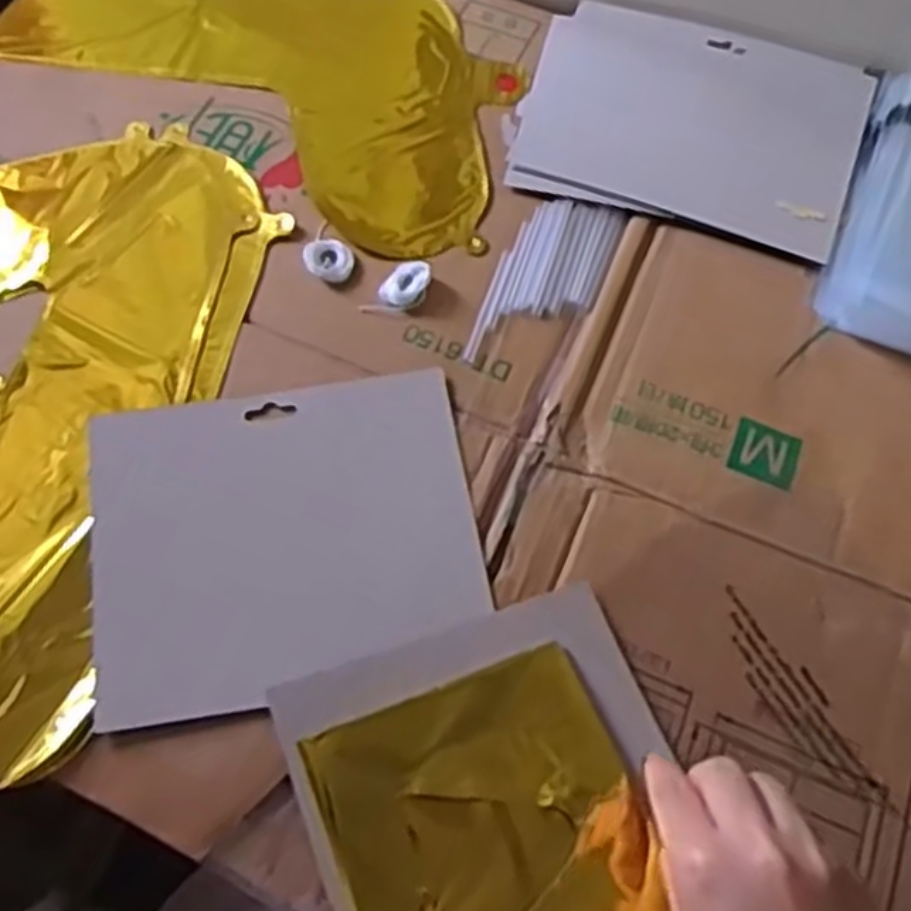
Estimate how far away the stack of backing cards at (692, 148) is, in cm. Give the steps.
Endpoints: (528, 91), (854, 172)
True size: about 21.7 cm
Apparent size = sqrt((854 - 528)^2 + (172 - 91)^2) = 336 px
Focal length: about 1010 px
Depth = focal length * true size / apparent size = 1010 * 21.7 / 336 = 65.2 cm
